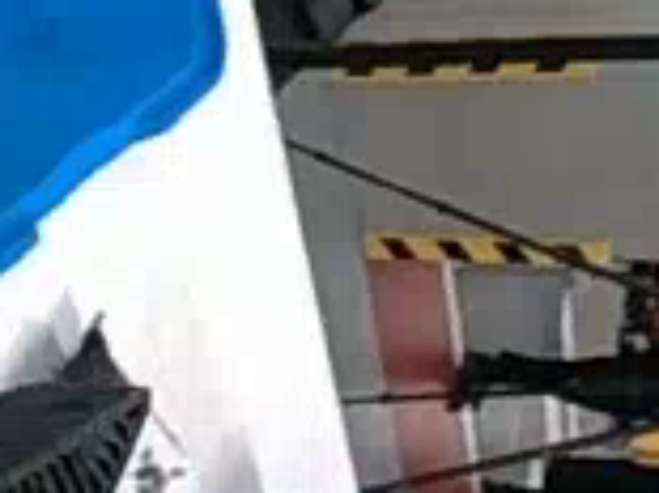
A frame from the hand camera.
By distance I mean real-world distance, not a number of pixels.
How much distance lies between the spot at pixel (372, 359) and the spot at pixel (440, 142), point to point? 0.81 meters
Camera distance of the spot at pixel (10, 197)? 0.35 meters
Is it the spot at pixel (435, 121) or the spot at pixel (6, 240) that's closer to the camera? the spot at pixel (6, 240)
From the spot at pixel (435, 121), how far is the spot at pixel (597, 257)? 0.65 meters
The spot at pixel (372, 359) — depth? 3.15 meters
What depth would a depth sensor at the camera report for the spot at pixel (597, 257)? 2.78 meters
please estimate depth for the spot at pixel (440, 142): 2.76 meters
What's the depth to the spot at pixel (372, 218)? 2.98 meters
